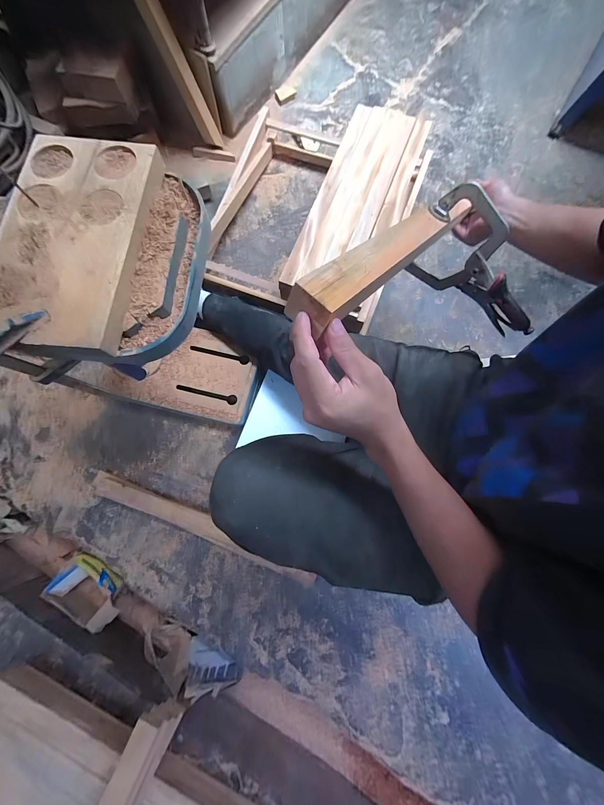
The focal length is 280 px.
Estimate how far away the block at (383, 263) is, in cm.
33.9
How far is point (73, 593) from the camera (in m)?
0.694
